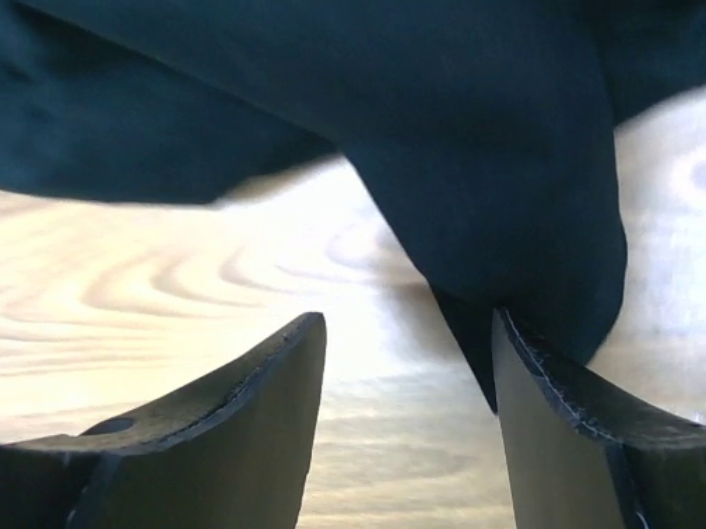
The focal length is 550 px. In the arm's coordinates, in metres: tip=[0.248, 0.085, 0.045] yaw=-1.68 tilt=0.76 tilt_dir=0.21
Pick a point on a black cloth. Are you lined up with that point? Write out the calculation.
Black cloth: pixel (111, 114)
Where the gripper would land if lowered straight down: (431, 302)
Gap right in the image ≈ -0.088 m
Gap up in the image ≈ 0.058 m
Image right, in the arm's axes = (cos(yaw), sin(yaw)) = (cos(-1.68), sin(-1.68)) = (-0.109, -0.994)
Image up, in the arm's axes = (-sin(yaw), cos(yaw)) = (0.994, -0.109)
Move = gap right × image right + gap up × image up = -0.088 × (-0.109, -0.994) + 0.058 × (0.994, -0.109) = (0.067, 0.081) m
New position = tip + move = (0.248, 0.085) + (0.067, 0.081) = (0.315, 0.166) m
Length of the move = √(0.067² + 0.081²) = 0.105 m
Lined up (within 0.02 m)? 0.105 ≥ 0.02, so no
